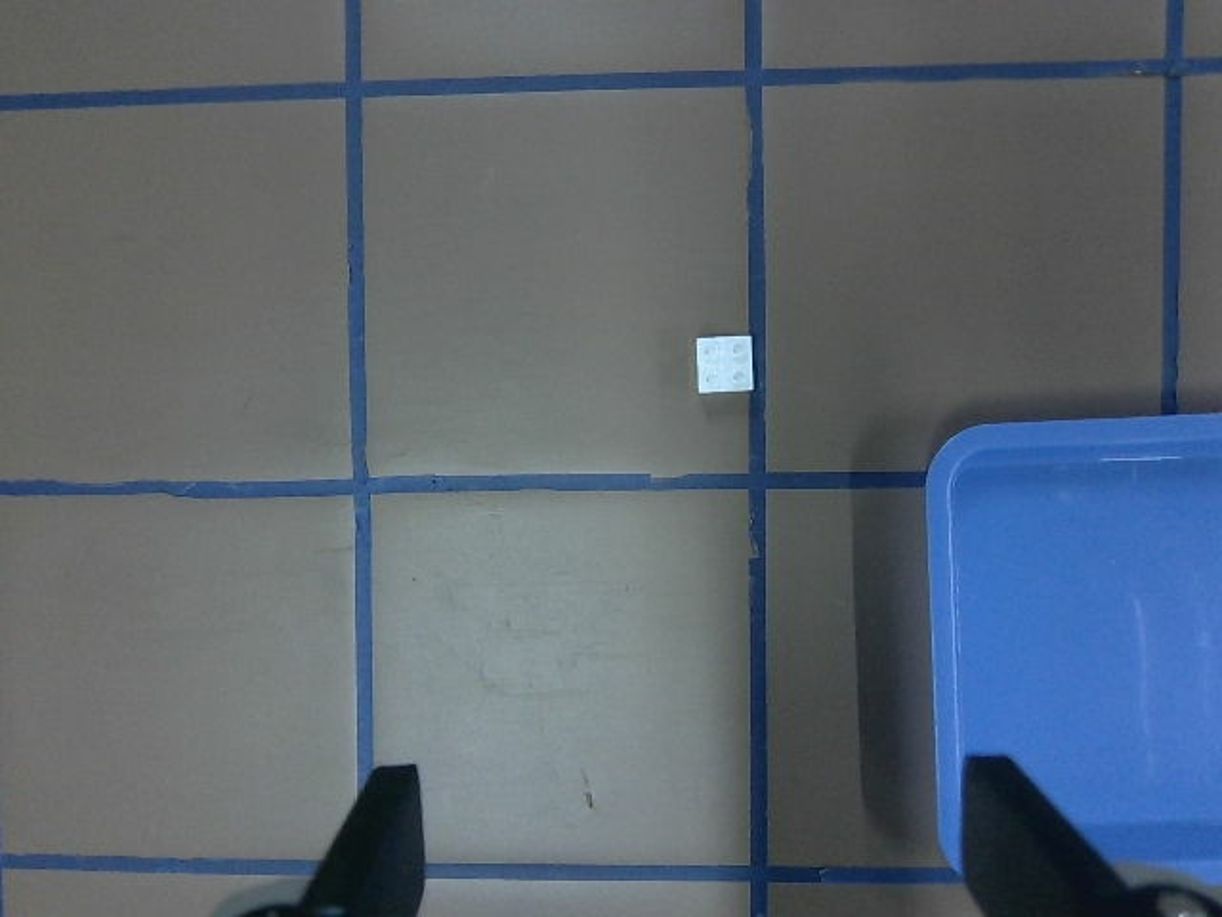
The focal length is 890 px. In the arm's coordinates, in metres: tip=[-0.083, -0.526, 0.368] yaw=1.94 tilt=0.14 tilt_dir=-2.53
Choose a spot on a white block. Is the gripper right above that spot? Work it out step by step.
White block: pixel (722, 358)
Going straight down, the gripper lands at: (664, 568)
Offset right in the image ~ 0.036 m
Offset up in the image ~ 0.123 m
Image right, in the arm's axes = (cos(yaw), sin(yaw)) = (cos(1.94), sin(1.94)) = (-0.361, 0.933)
Image up, in the arm's axes = (-sin(yaw), cos(yaw)) = (-0.933, -0.361)
Move = offset right * image right + offset up * image up = 0.036 * (-0.361, 0.933) + 0.123 * (-0.933, -0.361) = (-0.128, -0.011) m
Target = tip + move = (-0.083, -0.526) + (-0.128, -0.011) = (-0.211, -0.537) m
Length of the move = sqrt((-0.128)**2 + (-0.011)**2) = 0.128 m
Lined up (within 0.02 m)? 0.128 >= 0.02, so no
